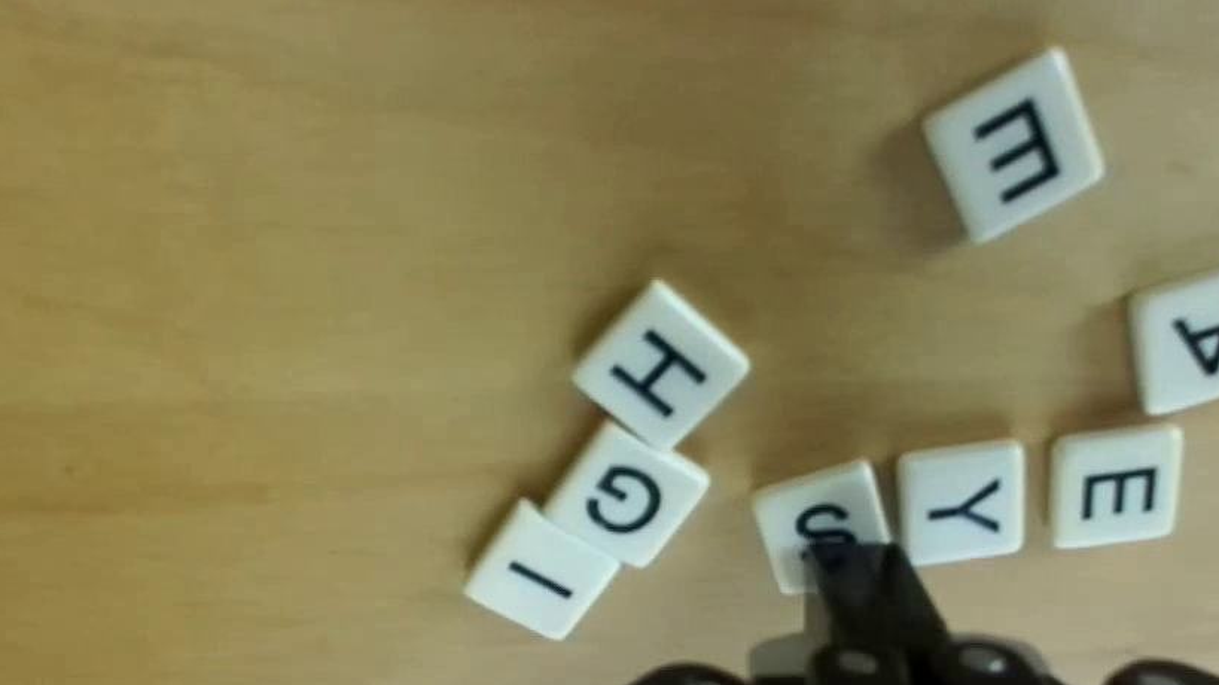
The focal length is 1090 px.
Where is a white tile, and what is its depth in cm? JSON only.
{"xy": [1014, 142], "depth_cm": 14.1}
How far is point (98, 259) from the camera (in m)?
0.147
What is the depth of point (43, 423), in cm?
15.9
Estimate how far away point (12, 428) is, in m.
0.159
